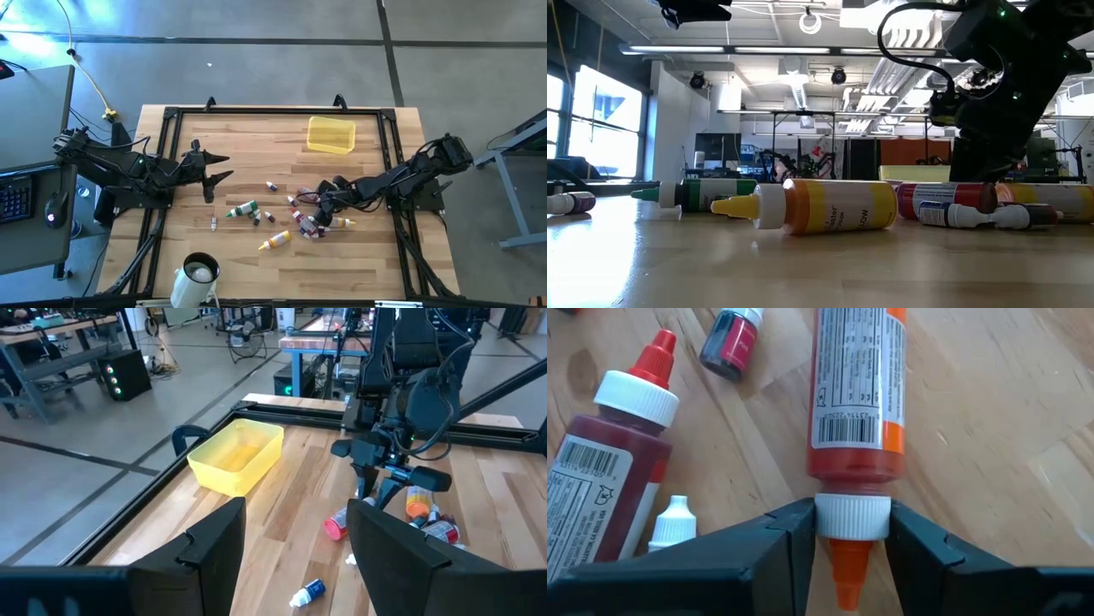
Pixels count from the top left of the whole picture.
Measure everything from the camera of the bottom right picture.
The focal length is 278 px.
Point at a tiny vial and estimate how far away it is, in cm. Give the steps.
Pixel: (732, 339)
Endpoints: (710, 332), (754, 347)
Size in the image = √((754 - 710)² + (347 - 332)²) = 46 px
True size ≈ 2.0 cm
Depth = focal length × true size / size in the image = 278 × 2.0 / 46 = 12.1 cm
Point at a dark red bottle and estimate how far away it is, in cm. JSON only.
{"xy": [599, 471], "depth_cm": 9.7}
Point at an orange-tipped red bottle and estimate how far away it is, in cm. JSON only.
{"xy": [855, 394], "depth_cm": 8.7}
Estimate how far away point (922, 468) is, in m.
0.115
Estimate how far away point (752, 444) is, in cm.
12.6
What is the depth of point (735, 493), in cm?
12.3
